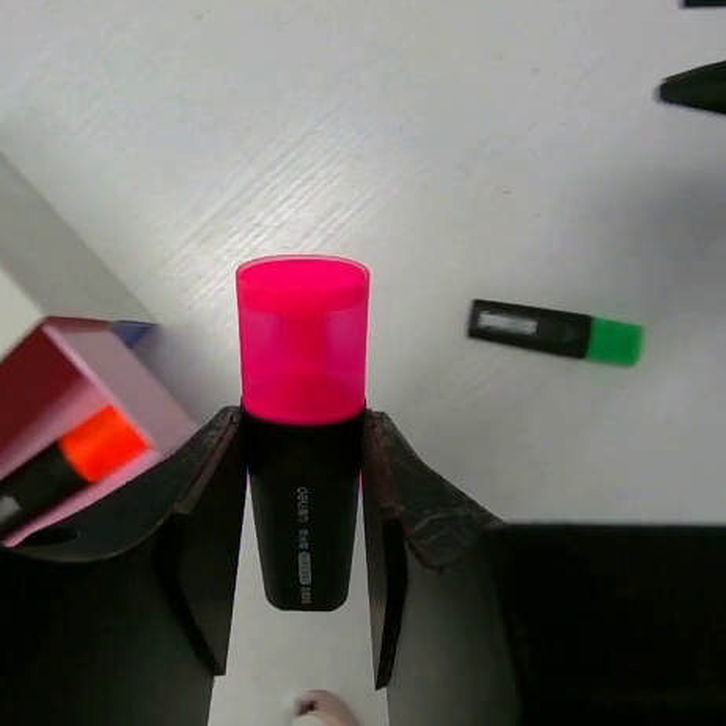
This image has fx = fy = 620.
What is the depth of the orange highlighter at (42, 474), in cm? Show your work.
Actual size: about 2.4 cm
Edge pixels: (32, 459), (61, 502)
Apparent size = sqrt((61 - 32)^2 + (502 - 459)^2) = 52 px
Distance = focal length * actual size / apparent size = 620 * 2.4 / 52 = 28.6 cm
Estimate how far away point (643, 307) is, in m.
0.386
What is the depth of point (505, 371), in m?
0.387
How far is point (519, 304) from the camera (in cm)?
38.6
